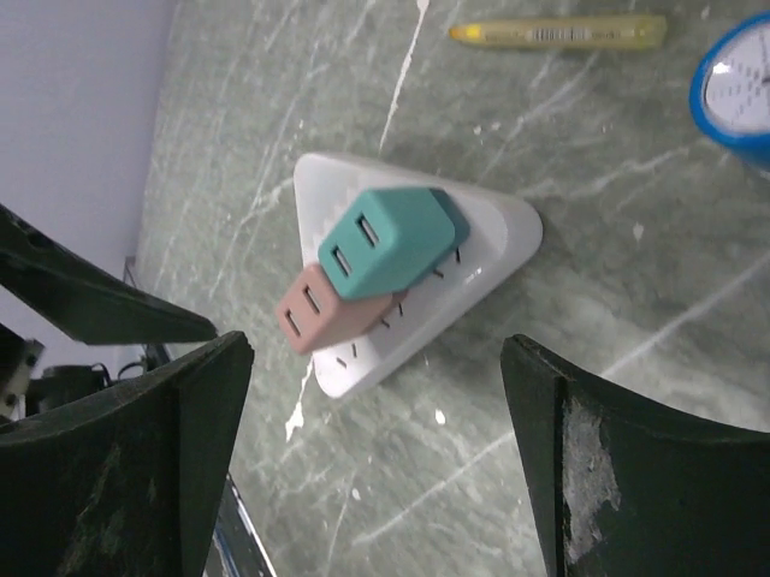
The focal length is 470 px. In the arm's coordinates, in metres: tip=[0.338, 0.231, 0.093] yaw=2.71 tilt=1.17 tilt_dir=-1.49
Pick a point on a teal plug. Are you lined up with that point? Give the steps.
Teal plug: at (391, 241)
Spot straight below the gripper: (534, 331)
Gap right in the image ≈ -0.005 m
Gap up in the image ≈ 0.032 m
Image right, in the arm's axes = (cos(yaw), sin(yaw)) = (cos(2.71), sin(2.71)) = (-0.908, 0.418)
Image up, in the arm's axes = (-sin(yaw), cos(yaw)) = (-0.418, -0.908)
Move = gap right * image right + gap up * image up = -0.005 * (-0.908, 0.418) + 0.032 * (-0.418, -0.908) = (-0.009, -0.031) m
Goal = tip + move = (0.338, 0.231) + (-0.009, -0.031) = (0.329, 0.200) m
Length of the move = sqrt((-0.009)^2 + (-0.031)^2) = 0.032 m
Lined up (within 0.02 m)? 0.032 >= 0.02, so no
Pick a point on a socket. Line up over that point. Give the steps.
Socket: at (487, 228)
Spot straight below the gripper: (534, 331)
Gap right in the image ≈ 0.000 m
Gap up in the image ≈ 0.041 m
Image right, in the arm's axes = (cos(yaw), sin(yaw)) = (cos(2.71), sin(2.71)) = (-0.908, 0.418)
Image up, in the arm's axes = (-sin(yaw), cos(yaw)) = (-0.418, -0.908)
Move = gap right * image right + gap up * image up = 0.000 * (-0.908, 0.418) + 0.041 * (-0.418, -0.908) = (-0.017, -0.037) m
Goal = tip + move = (0.338, 0.231) + (-0.017, -0.037) = (0.321, 0.194) m
Length of the move = sqrt((-0.017)^2 + (-0.037)^2) = 0.041 m
Lined up before moving (within 0.02 m)? 0.041 >= 0.02, so no
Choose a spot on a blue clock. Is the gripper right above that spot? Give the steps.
Blue clock: at (740, 72)
Spot straight below the gripper: (534, 331)
Gap right in the image ≈ 0.091 m
Gap up in the image ≈ 0.058 m
Image right, in the arm's axes = (cos(yaw), sin(yaw)) = (cos(2.71), sin(2.71)) = (-0.908, 0.418)
Image up, in the arm's axes = (-sin(yaw), cos(yaw)) = (-0.418, -0.908)
Move = gap right * image right + gap up * image up = 0.091 * (-0.908, 0.418) + 0.058 * (-0.418, -0.908) = (-0.107, -0.015) m
Goal = tip + move = (0.338, 0.231) + (-0.107, -0.015) = (0.231, 0.216) m
Length of the move = sqrt((-0.107)^2 + (-0.015)^2) = 0.108 m
Lined up (within 0.02 m)? 0.108 >= 0.02, so no
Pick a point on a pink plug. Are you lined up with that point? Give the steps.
Pink plug: at (321, 313)
Spot straight below the gripper: (534, 331)
Gap right in the image ≈ -0.044 m
Gap up in the image ≈ 0.008 m
Image right, in the arm's axes = (cos(yaw), sin(yaw)) = (cos(2.71), sin(2.71)) = (-0.908, 0.418)
Image up, in the arm's axes = (-sin(yaw), cos(yaw)) = (-0.418, -0.908)
Move = gap right * image right + gap up * image up = -0.044 * (-0.908, 0.418) + 0.008 * (-0.418, -0.908) = (0.037, -0.026) m
Goal = tip + move = (0.338, 0.231) + (0.037, -0.026) = (0.375, 0.205) m
Length of the move = sqrt(0.037^2 + (-0.026)^2) = 0.045 m
Lined up (within 0.02 m)? 0.045 >= 0.02, so no
